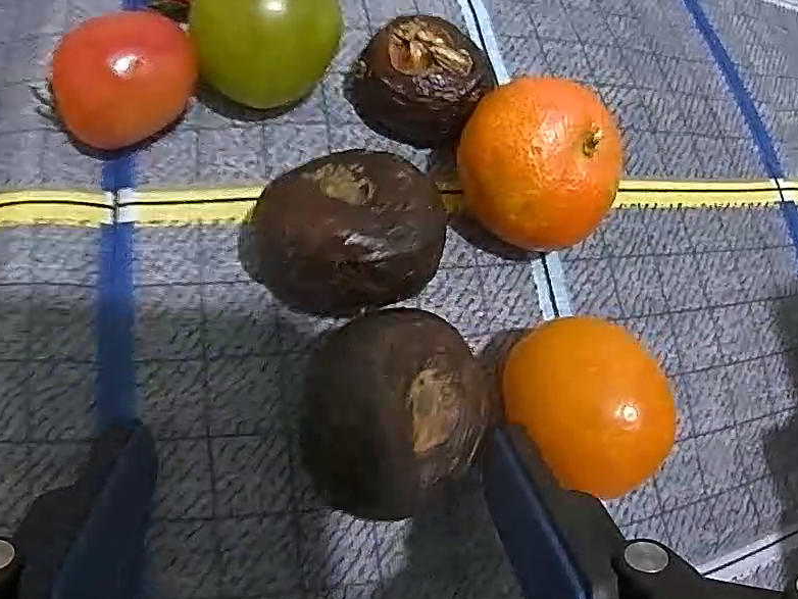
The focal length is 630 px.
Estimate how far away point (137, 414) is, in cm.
12.5
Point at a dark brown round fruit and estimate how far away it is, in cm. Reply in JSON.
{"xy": [396, 393], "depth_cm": 10.4}
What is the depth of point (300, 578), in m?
0.115
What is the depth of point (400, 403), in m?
0.104
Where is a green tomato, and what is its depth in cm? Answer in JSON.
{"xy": [265, 25], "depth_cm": 13.3}
